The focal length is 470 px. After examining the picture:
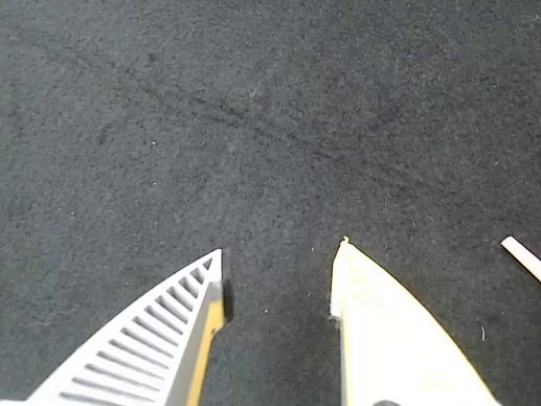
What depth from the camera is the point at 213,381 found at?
16.3 cm

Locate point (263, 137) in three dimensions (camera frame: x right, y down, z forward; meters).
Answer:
(-0.003, -0.029, 0.208)

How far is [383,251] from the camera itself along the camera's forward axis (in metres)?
0.185

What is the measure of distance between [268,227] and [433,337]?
9.9 cm

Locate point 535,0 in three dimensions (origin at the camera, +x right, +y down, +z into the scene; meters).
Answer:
(0.142, -0.109, 0.254)

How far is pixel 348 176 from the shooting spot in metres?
0.200

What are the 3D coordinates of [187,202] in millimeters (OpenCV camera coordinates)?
(-34, 0, 193)

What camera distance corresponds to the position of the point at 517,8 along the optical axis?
0.250m

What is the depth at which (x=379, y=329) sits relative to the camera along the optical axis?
0.099 meters

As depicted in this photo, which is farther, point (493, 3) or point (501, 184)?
point (493, 3)

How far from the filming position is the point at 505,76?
9.00 inches

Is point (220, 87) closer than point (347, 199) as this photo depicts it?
No

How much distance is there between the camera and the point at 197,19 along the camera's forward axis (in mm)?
240

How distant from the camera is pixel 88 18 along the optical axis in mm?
237

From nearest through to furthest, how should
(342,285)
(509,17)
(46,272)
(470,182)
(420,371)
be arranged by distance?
1. (420,371)
2. (342,285)
3. (46,272)
4. (470,182)
5. (509,17)

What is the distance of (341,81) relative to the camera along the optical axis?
8.83 inches

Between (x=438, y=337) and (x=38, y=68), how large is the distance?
0.211 meters

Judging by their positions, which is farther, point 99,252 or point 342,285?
point 99,252

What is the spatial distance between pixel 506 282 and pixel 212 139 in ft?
0.431

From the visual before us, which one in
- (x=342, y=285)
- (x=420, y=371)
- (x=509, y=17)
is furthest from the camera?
(x=509, y=17)

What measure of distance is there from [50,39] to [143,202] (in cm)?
10.5

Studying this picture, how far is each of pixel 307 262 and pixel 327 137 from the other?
5.9 centimetres

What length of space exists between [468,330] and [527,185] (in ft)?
0.233
